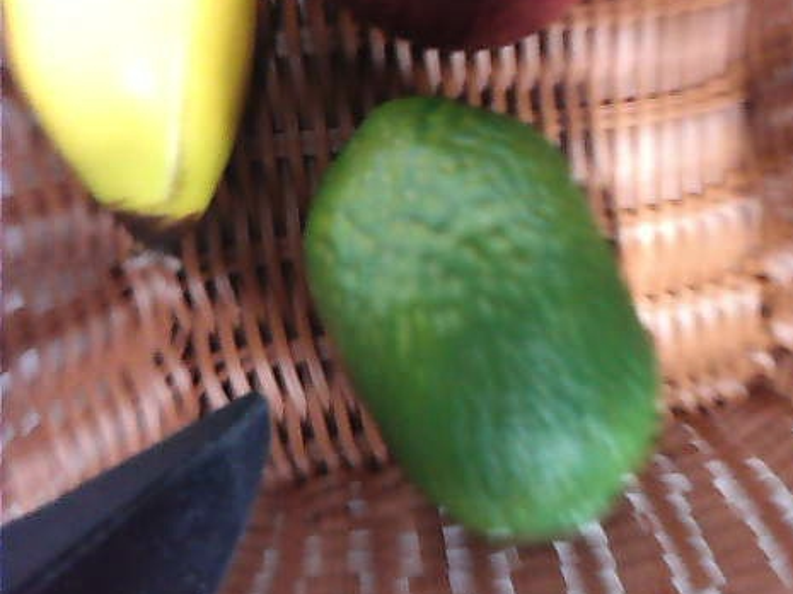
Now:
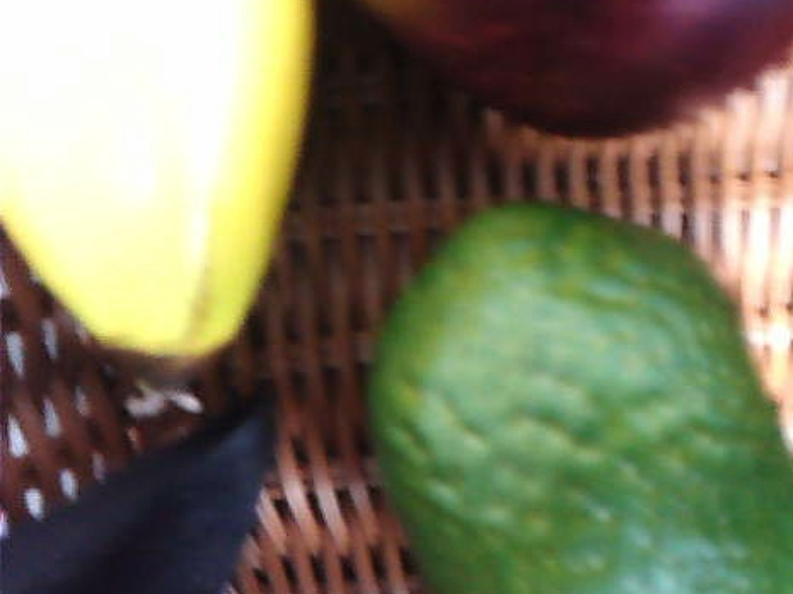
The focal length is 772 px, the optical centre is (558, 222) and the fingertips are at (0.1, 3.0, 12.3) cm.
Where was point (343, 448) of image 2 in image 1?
[299, 328]
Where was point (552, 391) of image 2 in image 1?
[418, 201]
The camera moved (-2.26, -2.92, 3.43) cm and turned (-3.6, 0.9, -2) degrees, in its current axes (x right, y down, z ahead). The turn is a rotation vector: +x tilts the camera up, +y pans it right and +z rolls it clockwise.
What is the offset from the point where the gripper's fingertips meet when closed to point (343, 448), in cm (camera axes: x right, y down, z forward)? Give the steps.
In image 1: (299, 328)
Lens distortion: small
With the camera's turn undone = (299, 328) rotated by (3.6, -0.9, 2) degrees = (284, 270)
Parallax in y = 270 − 448 = -178 px
Pixels from centre = 270 − 222 = 48 px
Depth = (focal length × move down − pixels from centre × move ahead) ÷ parallax = (772 × (-2.92) − 48 × 3.43) ÷ (-178) = (-2254.24 − 164.64) ÷ (-178) = -2418.88 ÷ (-178) = 13.6 cm
Right of the camera = (x − centre x) × depth ÷ focal length = (343 − 558) × 13.6 ÷ 772 = -3.8 cm
Down from the camera = (y − centre y) × depth ÷ focal length = (448 − 222) × 13.6 ÷ 772 = 4.0 cm
Offset = (right, down, depth) − fingertips = (-3.8, 4.0, 13.6) − (0.1, 3.0, 12.3) = (-3.9, 1.0, 1.3) cm
Between the fingers? maybe
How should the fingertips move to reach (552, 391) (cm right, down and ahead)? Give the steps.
In image 1: (418, 201)
Lens distortion: small
With the camera's turn undone = (418, 201) rotated by (3.6, -0.9, 2) degrees = (407, 147)
Parallax in y = 147 − 391 = -244 px
Pixels from centre = 147 − 222 = -75 px
Depth = (focal length × move down − pixels from centre × move ahead) ÷ parallax = (772 × (-2.92) − (-75) × 3.43) ÷ (-244) = (-2254.24 − (-257.25)) ÷ (-244) = -1996.99 ÷ (-244) = 8.2 cm
Right of the camera = (x − centre x) × depth ÷ focal length = (552 − 558) × 8.2 ÷ 772 = -0.1 cm
Down from the camera = (y − centre y) × depth ÷ focal length = (391 − 222) × 8.2 ÷ 772 = 1.8 cm
Offset = (right, down, depth) − fingertips = (-0.1, 1.8, 8.2) − (0.1, 3.0, 12.3) = (-0.2, -1.2, -4.1) cm
Between the fingers? no
